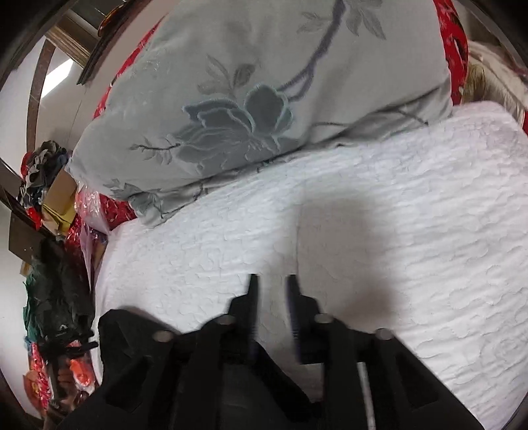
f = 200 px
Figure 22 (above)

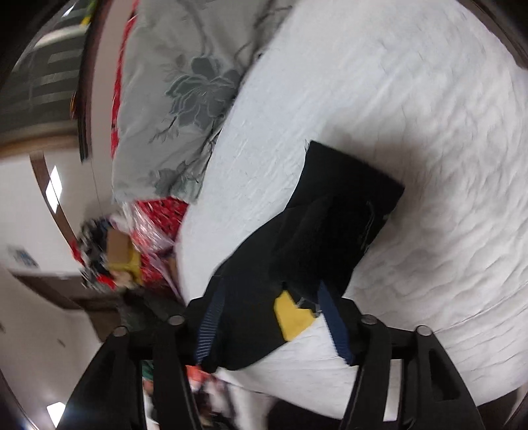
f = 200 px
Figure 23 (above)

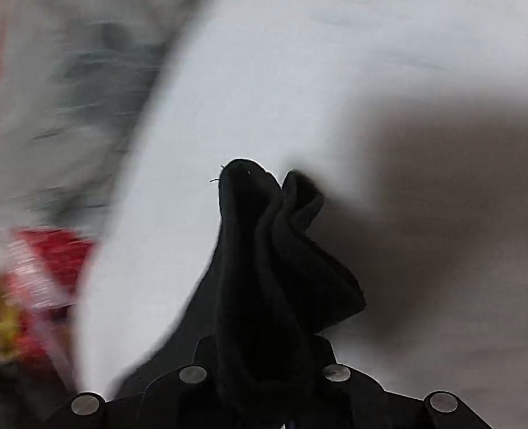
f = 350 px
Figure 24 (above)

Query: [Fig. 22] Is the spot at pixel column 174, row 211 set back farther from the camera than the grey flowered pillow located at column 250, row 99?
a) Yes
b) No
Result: a) Yes
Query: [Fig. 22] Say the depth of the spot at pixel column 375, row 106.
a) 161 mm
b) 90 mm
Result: a) 161 mm
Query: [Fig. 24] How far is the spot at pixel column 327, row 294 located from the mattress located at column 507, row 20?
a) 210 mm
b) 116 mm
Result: b) 116 mm
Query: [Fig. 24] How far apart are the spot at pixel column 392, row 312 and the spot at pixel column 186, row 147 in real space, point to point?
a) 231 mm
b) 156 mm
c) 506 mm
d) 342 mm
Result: a) 231 mm
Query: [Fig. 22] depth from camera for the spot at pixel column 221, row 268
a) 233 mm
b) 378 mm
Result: a) 233 mm
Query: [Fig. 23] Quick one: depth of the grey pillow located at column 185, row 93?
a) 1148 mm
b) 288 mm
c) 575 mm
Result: b) 288 mm
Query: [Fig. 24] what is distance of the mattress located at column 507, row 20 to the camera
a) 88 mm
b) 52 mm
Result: a) 88 mm
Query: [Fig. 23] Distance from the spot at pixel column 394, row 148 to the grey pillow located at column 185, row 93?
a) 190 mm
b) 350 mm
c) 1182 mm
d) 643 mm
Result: b) 350 mm
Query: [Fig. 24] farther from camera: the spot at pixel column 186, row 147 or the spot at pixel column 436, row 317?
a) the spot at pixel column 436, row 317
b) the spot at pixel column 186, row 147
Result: b) the spot at pixel column 186, row 147
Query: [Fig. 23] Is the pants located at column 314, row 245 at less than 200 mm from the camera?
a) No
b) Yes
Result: b) Yes
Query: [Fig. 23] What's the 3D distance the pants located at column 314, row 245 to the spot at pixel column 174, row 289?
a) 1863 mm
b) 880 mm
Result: b) 880 mm
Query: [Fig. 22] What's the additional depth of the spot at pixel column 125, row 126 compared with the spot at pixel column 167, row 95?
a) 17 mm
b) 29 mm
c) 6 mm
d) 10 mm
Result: b) 29 mm
